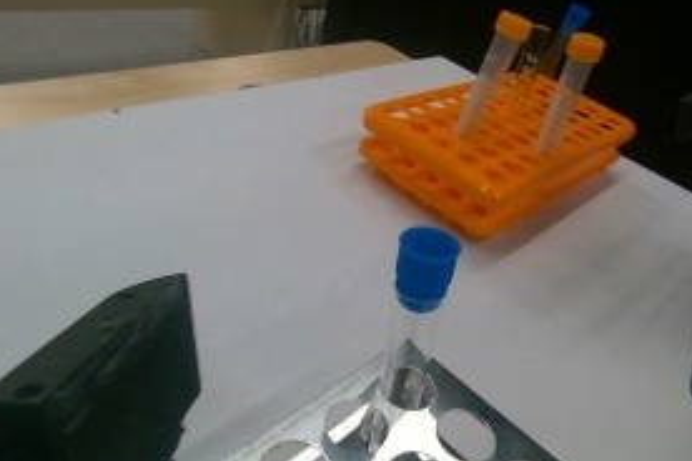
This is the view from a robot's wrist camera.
<question>need width of the blue cap seen at (429, 249)</question>
<answer>1.4 cm.</answer>
<question>What would the blue cap seen at (429, 249) measure tip to tip?
A. 10.7 cm B. 2.3 cm C. 5.0 cm D. 1.1 cm</question>
<answer>B. 2.3 cm</answer>
